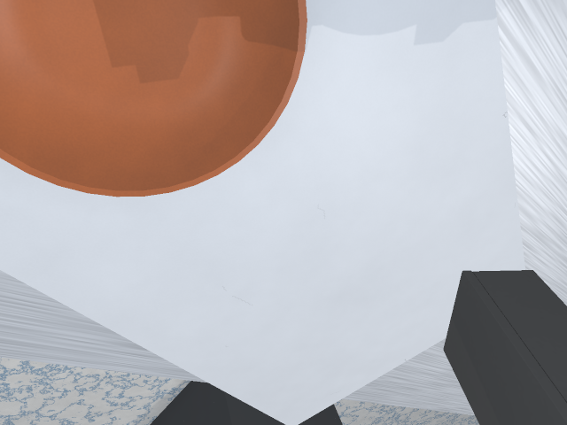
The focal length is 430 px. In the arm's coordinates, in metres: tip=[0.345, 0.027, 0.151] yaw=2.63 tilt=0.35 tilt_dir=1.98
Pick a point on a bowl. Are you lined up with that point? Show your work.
Bowl: pixel (143, 88)
Where the gripper would land: (152, 66)
Error right in the picture ≈ -0.006 m
Error up in the picture ≈ -0.008 m
Picture right, in the arm's axes = (cos(yaw), sin(yaw)) = (cos(2.63), sin(2.63)) = (-0.872, 0.490)
Picture up, in the arm's axes = (-sin(yaw), cos(yaw)) = (-0.490, -0.872)
Move = error right · picture right + error up · picture up = -0.006 · (-0.872, 0.490) + (-0.008) · (-0.490, -0.872) = (0.009, 0.004) m
Target = tip + move = (0.345, 0.027) + (0.009, 0.004) = (0.354, 0.031) m
Length of the move = √(0.009² + 0.004²) = 0.010 m
Lined up (within 0.02 m)? 0.010 < 0.02, so yes
